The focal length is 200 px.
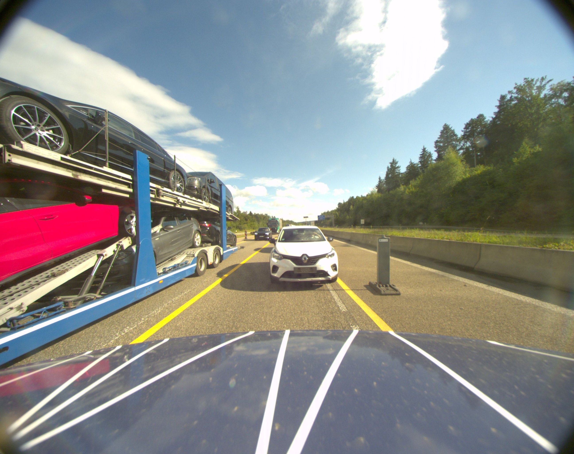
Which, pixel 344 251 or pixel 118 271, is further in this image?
pixel 344 251

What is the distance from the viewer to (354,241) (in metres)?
18.8

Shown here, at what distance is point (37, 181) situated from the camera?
2514mm

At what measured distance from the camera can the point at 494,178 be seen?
3042cm

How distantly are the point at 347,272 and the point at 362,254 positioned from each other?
4.55 metres

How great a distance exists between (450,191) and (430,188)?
3235mm

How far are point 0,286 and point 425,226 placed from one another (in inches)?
1748

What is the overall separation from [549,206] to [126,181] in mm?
35958

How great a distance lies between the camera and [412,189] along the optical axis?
1850 inches

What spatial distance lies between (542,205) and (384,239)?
23.5 meters

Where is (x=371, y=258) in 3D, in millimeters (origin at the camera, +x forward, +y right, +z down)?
(9849, 4054, 1432)

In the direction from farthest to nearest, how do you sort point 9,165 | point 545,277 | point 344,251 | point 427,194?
1. point 427,194
2. point 344,251
3. point 545,277
4. point 9,165

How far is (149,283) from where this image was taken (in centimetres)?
423

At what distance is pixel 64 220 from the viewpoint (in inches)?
123

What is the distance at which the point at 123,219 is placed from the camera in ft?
13.7

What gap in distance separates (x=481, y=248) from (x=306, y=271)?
5.88 meters

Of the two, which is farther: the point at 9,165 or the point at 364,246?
the point at 364,246

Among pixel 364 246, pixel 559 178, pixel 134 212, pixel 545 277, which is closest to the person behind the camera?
pixel 134 212

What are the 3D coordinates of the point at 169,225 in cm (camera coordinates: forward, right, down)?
(627, -368, -11)

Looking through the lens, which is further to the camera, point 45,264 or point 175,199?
point 175,199

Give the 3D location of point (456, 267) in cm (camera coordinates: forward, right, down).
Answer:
(697, 582, 133)

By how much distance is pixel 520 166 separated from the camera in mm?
24580

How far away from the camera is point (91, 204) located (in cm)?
388
